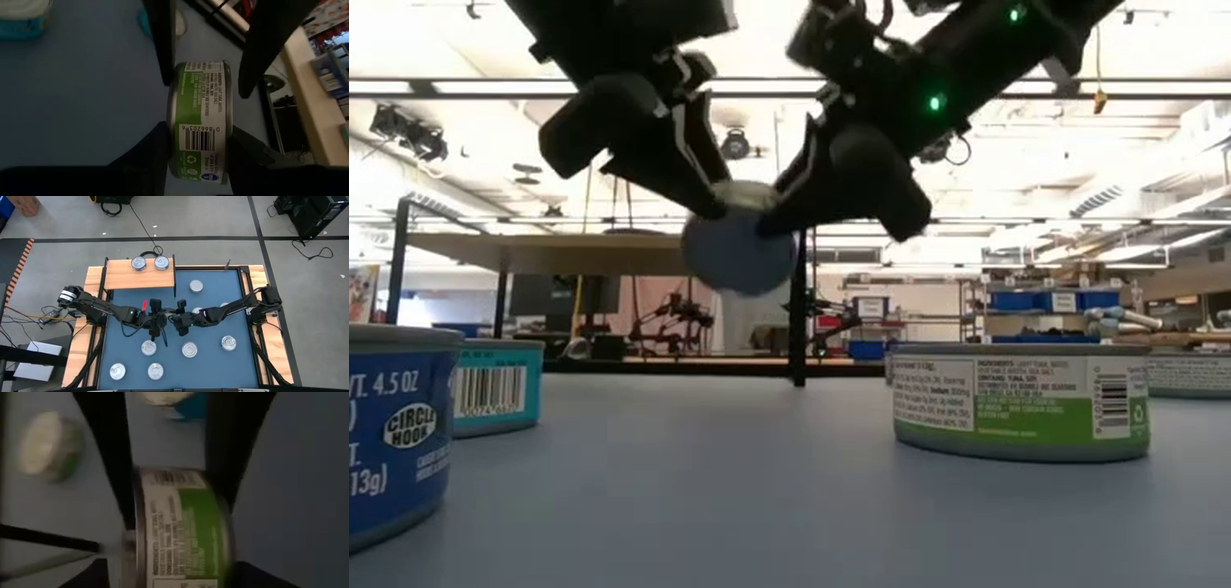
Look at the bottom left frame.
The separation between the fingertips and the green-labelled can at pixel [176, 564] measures 1.3 centimeters.
